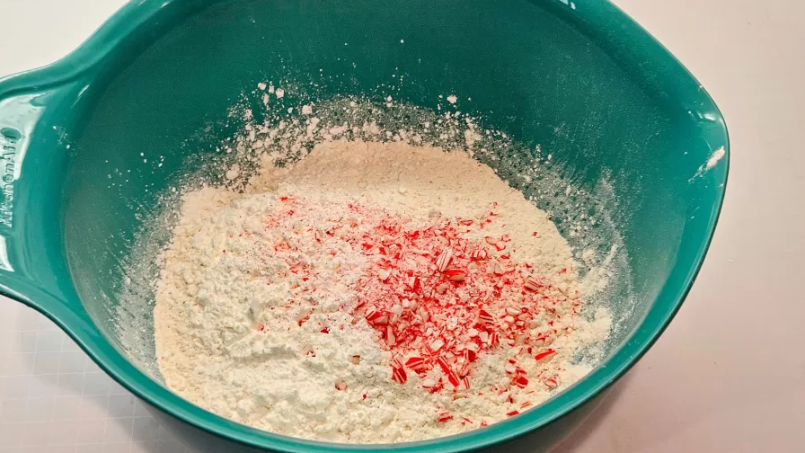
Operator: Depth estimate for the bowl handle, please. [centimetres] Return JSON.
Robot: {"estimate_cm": 45.9}
